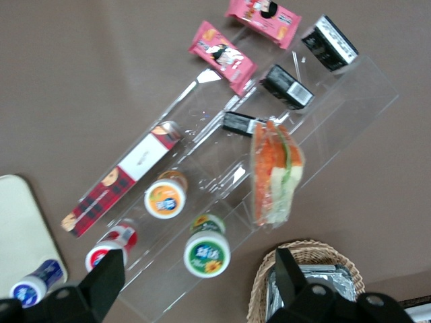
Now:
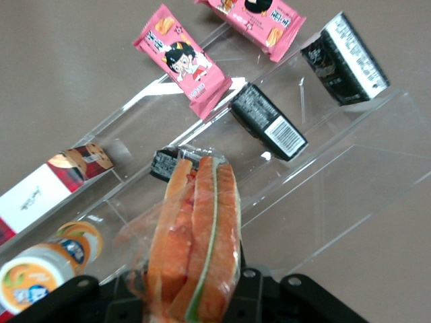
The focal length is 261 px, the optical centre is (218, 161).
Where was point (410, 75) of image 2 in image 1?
[379, 45]
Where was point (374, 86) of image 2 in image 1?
[349, 56]
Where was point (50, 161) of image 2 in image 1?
[152, 131]
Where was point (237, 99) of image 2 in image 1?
[269, 75]
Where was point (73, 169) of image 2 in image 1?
[167, 135]
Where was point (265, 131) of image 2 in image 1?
[287, 92]
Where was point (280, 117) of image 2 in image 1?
[295, 82]
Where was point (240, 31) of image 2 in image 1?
[257, 31]
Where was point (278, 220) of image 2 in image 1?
hidden
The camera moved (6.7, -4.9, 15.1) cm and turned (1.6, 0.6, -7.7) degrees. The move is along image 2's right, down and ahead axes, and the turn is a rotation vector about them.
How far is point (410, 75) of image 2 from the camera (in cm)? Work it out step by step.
Match in image 1: (379, 45)
Lens distortion: small
Corrected for the turn = (379, 45) rotated by (-1.6, -0.6, 7.7) degrees = (387, 76)
Disparity in x = 387 − 410 = -23 px
Pixels from centre = 387 − 218 = 169 px
Depth = (focal length × move right − pixels from centre × move ahead) / disparity = (261 × 6.7 − 169 × 15.1) / (-23) = (1748.7 − 2551.9) / (-23) = -803.2 / (-23) = 34.9 cm
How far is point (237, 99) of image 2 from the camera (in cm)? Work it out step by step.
Match in image 1: (269, 75)
Lens distortion: small
Corrected for the turn = (269, 75) rotated by (-1.6, -0.6, 7.7) degrees = (276, 90)
Disparity in x = 276 − 237 = 39 px
Pixels from centre = 276 − 218 = 58 px
Depth = (focal length × move right − pixels from centre × move ahead) / disparity = (261 × 6.7 − 58 × 15.1) / 39 = (1748.7 − 875.8) / 39 = 872.9 / 39 = 22.4 cm
